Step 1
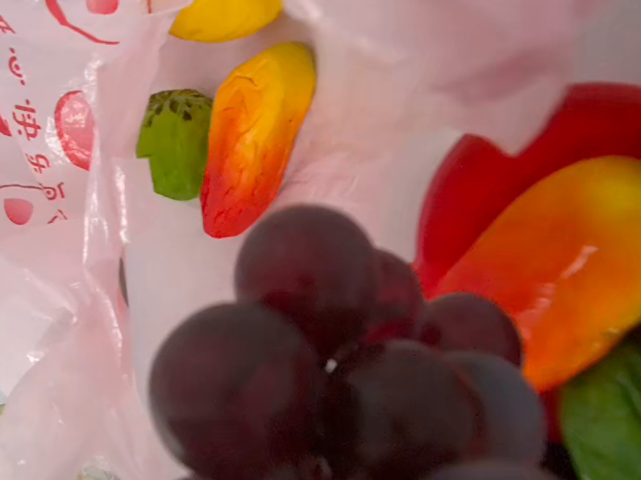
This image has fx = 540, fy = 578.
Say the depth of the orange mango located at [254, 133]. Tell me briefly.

The orange mango located at [254, 133] sits about 306 mm away.

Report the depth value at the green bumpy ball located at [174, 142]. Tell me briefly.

I'd estimate 336 mm.

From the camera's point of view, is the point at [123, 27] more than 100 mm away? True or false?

true

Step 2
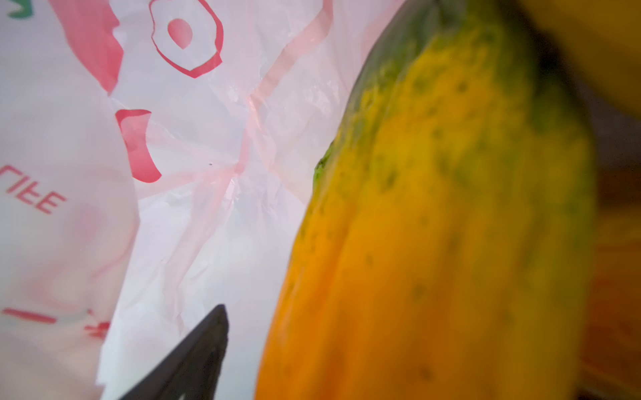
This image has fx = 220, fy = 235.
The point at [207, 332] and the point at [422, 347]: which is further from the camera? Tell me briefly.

That would be the point at [207, 332].

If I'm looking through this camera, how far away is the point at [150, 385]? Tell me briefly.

Roughly 59 mm from the viewpoint.

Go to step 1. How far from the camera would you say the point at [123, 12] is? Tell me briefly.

About 224 mm.

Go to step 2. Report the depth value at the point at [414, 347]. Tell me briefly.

39 mm from the camera.

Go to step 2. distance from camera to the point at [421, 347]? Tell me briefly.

Close to 40 mm.

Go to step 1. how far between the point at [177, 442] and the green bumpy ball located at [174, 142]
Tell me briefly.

Just about 290 mm.

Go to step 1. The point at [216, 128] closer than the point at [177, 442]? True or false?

false

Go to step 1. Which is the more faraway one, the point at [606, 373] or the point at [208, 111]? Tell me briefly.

The point at [208, 111], by depth.

